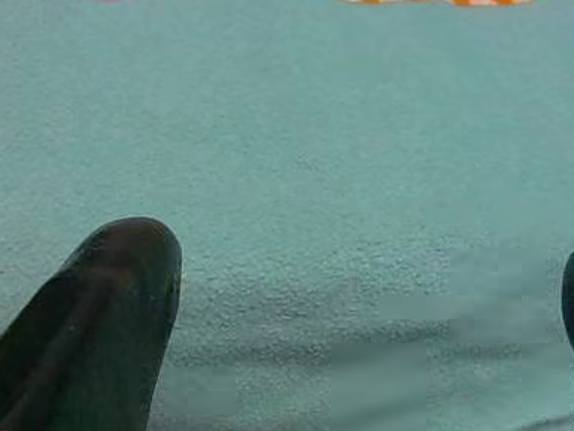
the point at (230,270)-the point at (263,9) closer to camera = the point at (230,270)
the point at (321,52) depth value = 10.9 inches
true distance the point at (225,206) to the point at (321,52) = 3.9 inches
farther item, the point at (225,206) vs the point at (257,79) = the point at (257,79)
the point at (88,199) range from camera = 8.4 inches
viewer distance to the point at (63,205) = 8.3 inches
